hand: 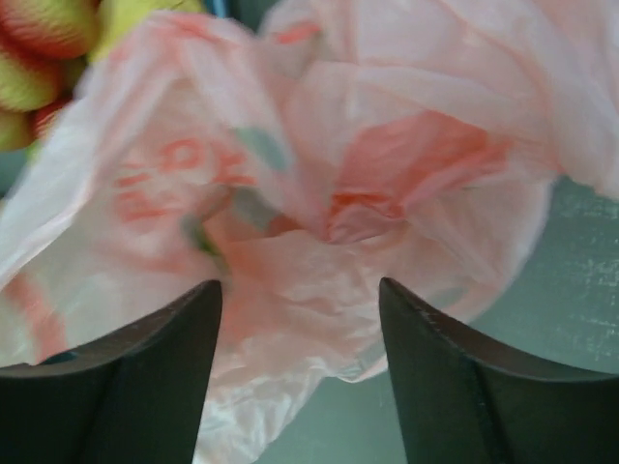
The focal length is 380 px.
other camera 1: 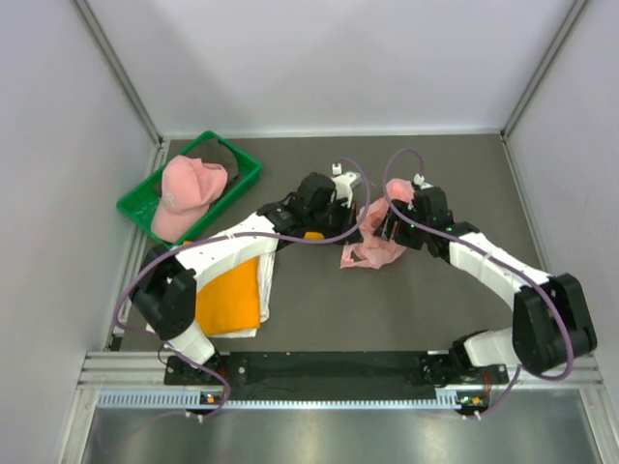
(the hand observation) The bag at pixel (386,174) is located 64 mm from the end effector's fingertips.
